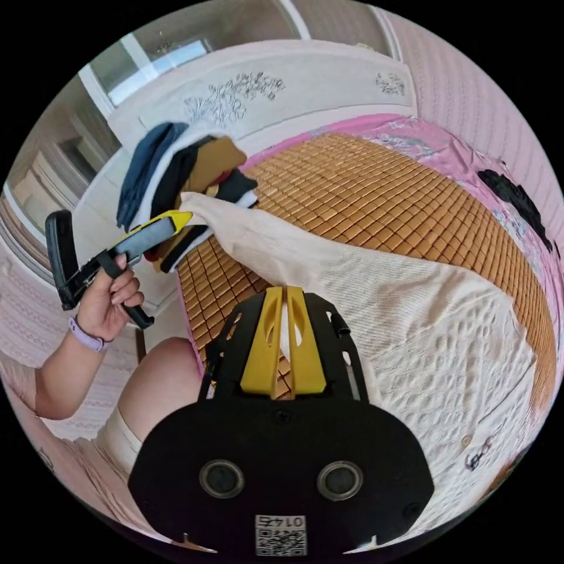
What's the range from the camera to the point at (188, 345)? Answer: About 0.293 m.
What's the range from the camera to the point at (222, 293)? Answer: About 0.307 m.
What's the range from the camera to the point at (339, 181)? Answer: About 0.358 m.
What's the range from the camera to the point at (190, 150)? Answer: About 0.211 m.
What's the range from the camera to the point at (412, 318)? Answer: About 0.189 m.
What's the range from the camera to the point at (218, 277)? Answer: About 0.329 m.
